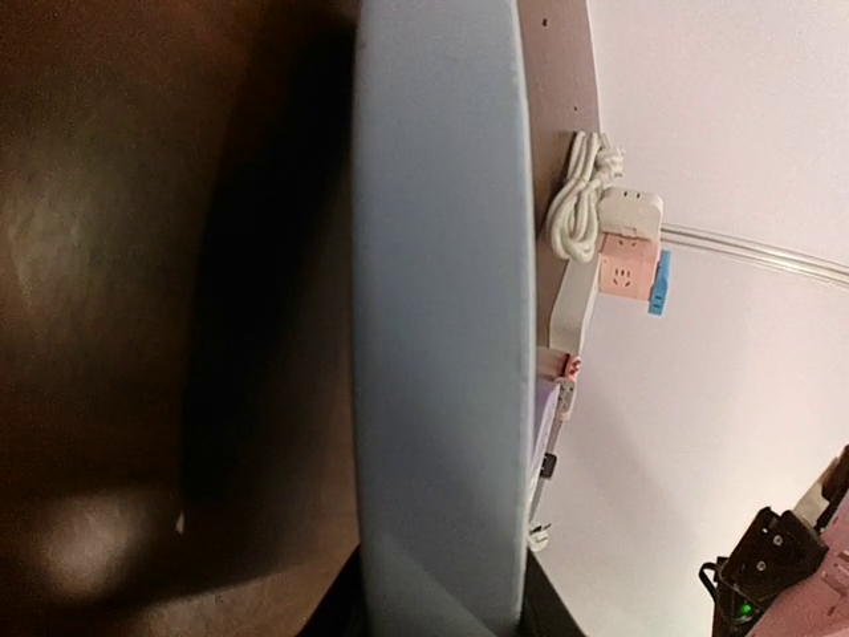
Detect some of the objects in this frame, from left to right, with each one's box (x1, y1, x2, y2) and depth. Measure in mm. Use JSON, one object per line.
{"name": "white coiled cable", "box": [545, 131, 625, 263], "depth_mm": 284}
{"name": "white power strip", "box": [549, 251, 600, 356], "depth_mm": 389}
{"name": "blue plug", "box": [649, 249, 671, 316], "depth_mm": 423}

